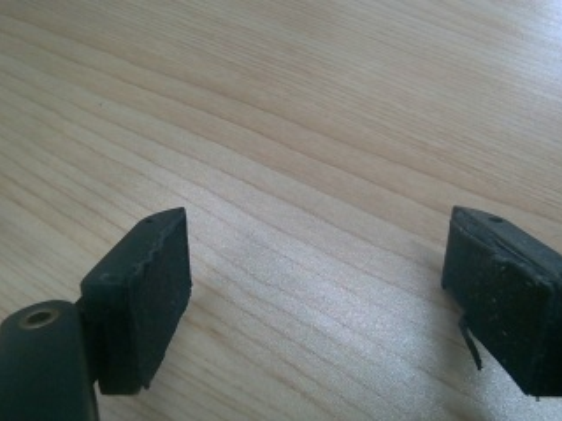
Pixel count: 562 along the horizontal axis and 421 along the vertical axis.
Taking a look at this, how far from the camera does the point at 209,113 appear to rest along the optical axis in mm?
148

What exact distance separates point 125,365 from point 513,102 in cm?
14.9

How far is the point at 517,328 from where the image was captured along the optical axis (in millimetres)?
68

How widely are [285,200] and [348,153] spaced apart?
2.9 cm

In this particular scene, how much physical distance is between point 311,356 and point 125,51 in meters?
0.152

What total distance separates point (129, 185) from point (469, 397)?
0.122 meters

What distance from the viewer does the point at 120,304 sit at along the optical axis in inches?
2.51

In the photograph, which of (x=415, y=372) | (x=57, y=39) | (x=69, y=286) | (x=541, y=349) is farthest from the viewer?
(x=57, y=39)

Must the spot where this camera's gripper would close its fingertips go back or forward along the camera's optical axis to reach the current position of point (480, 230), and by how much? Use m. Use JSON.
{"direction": "back", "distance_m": 0.032}

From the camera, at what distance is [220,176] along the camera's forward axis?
13.3 centimetres

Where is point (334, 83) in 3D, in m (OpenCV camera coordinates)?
(0.021, -0.050, 0.150)

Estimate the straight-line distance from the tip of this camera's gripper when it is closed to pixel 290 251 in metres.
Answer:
0.011

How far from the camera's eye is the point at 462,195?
12.1 centimetres

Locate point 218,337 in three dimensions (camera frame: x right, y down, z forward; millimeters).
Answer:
(-17, 36, 107)

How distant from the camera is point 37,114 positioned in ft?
0.512

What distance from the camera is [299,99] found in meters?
0.148

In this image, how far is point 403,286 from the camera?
109mm

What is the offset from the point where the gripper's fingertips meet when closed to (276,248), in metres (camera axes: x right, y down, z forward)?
(-0.011, 0.005, 0.006)

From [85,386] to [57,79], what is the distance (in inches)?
6.25

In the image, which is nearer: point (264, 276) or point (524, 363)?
point (524, 363)

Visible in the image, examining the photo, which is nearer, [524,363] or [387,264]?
[524,363]

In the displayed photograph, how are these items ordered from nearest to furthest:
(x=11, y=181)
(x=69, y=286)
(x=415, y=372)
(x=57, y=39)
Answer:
(x=415, y=372)
(x=69, y=286)
(x=11, y=181)
(x=57, y=39)

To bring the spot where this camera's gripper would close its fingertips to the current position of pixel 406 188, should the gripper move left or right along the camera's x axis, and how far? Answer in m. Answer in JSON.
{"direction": "right", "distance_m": 0.031}

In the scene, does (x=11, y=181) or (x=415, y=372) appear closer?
(x=415, y=372)

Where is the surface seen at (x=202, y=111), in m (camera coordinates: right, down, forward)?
(-0.030, -0.039, 0.149)

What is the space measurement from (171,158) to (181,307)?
6.6 cm

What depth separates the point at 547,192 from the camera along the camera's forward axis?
0.391ft
